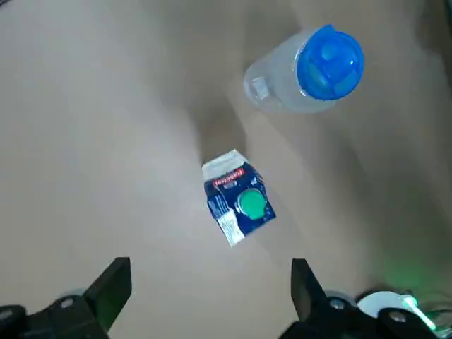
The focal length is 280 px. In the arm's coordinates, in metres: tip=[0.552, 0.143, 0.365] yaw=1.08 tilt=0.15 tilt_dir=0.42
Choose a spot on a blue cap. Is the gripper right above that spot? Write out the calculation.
Blue cap: at (330, 65)
Going straight down, the gripper lands at: (202, 157)
Offset right in the image ≈ 0.118 m
Offset up in the image ≈ 0.125 m
Image right, in the arm's axes = (cos(yaw), sin(yaw)) = (cos(1.08), sin(1.08)) = (0.471, 0.882)
Image up, in the arm's axes = (-sin(yaw), cos(yaw)) = (-0.882, 0.471)
Move = offset right × image right + offset up × image up = 0.118 × (0.471, 0.882) + 0.125 × (-0.882, 0.471) = (-0.055, 0.163) m
Target = tip + move = (0.552, 0.143) + (-0.055, 0.163) = (0.497, 0.306) m
Length of the move = √((-0.055)² + 0.163²) = 0.172 m
Lined up (within 0.02 m)? 0.172 ≥ 0.02, so no
